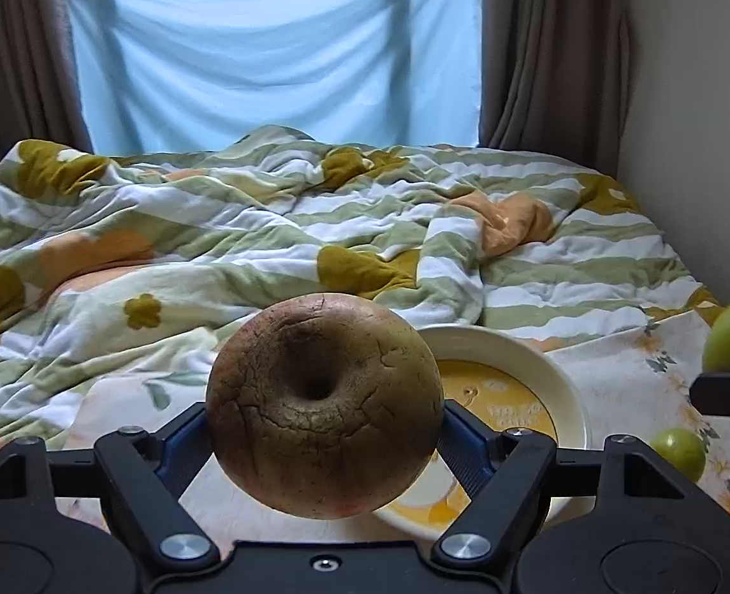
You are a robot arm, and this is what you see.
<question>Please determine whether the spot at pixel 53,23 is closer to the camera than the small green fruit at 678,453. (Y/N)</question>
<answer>N</answer>
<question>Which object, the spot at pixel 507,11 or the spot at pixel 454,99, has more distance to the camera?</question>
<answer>the spot at pixel 454,99</answer>
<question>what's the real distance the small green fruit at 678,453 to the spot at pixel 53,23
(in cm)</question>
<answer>around 159.1 cm</answer>
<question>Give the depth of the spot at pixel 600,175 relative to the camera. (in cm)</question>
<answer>around 116.3 cm</answer>
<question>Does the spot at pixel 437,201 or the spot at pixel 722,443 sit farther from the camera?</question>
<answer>the spot at pixel 437,201</answer>
